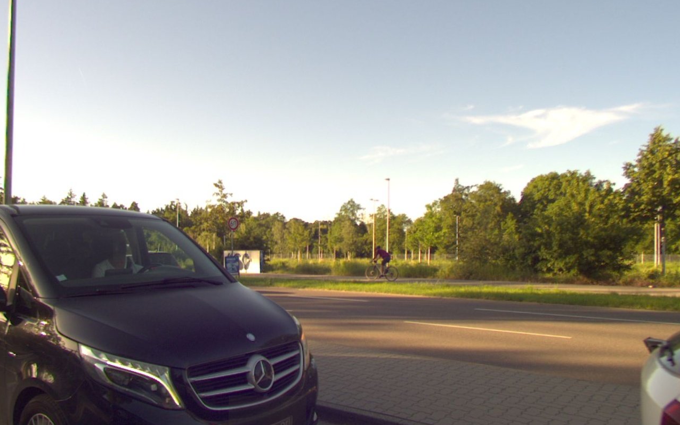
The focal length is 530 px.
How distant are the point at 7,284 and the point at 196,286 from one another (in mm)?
1496

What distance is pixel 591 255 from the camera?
23212 millimetres

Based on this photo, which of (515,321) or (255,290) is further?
(515,321)

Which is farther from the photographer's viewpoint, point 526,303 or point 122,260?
point 526,303

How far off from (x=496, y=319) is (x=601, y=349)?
11.5 feet

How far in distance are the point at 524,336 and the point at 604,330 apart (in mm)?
1891

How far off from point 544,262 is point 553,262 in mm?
323

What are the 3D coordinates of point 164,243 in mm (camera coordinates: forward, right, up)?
(3961, -1353, -234)

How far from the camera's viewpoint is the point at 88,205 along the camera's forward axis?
400 centimetres

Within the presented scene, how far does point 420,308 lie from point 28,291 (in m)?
10.9

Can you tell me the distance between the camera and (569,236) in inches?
925

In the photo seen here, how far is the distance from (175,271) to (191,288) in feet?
1.87

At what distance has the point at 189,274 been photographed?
371cm

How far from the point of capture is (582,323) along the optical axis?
35.9 ft

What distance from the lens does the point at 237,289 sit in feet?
12.4

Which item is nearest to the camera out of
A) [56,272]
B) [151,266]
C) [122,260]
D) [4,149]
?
[56,272]

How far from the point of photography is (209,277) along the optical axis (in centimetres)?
389

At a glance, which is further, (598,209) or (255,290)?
(598,209)

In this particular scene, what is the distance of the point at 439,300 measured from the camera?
16954mm

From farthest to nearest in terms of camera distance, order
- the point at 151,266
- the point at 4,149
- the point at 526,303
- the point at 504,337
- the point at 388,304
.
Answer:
the point at 526,303, the point at 388,304, the point at 4,149, the point at 504,337, the point at 151,266

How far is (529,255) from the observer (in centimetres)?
2575

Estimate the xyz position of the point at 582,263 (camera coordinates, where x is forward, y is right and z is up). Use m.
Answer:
(23.72, 10.07, -2.12)

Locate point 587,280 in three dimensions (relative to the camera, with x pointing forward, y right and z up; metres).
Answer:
(23.67, 10.25, -2.84)
